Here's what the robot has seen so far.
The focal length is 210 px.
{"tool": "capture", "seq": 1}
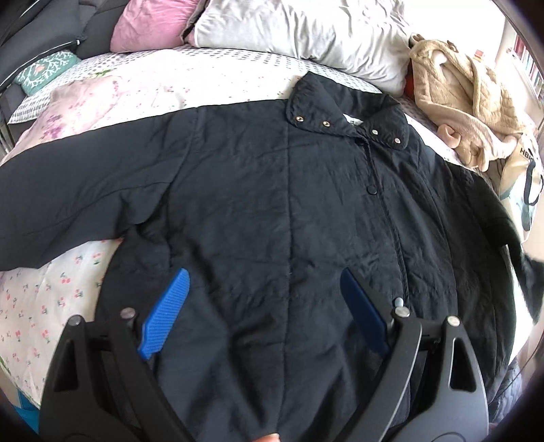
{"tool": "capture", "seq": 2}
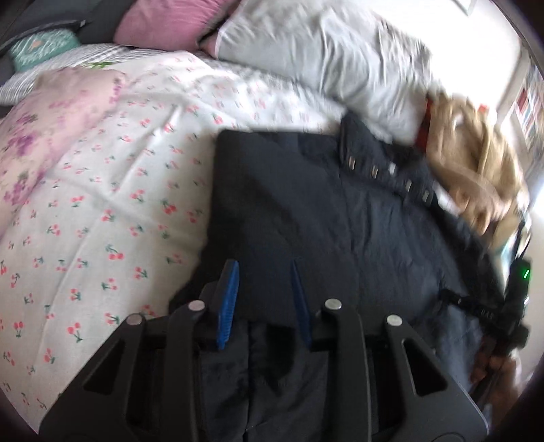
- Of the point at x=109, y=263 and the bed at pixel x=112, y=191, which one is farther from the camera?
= bed at pixel x=112, y=191
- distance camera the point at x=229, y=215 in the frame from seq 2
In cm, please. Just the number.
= 16.5
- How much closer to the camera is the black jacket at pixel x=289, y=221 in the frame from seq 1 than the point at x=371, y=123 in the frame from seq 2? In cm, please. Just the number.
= 35.8
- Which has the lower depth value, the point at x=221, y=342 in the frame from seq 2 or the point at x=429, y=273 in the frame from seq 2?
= point at x=221, y=342 in the frame from seq 2
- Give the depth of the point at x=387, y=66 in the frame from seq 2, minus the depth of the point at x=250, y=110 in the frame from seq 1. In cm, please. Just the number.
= 15.6
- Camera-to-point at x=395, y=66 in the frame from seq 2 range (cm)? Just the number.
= 46.7
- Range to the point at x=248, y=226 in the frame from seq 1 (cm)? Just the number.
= 19.3
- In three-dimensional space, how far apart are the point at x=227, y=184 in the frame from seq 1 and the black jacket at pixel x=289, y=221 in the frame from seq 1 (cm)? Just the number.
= 7.4
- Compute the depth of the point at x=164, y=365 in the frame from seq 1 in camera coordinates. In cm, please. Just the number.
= 11.3
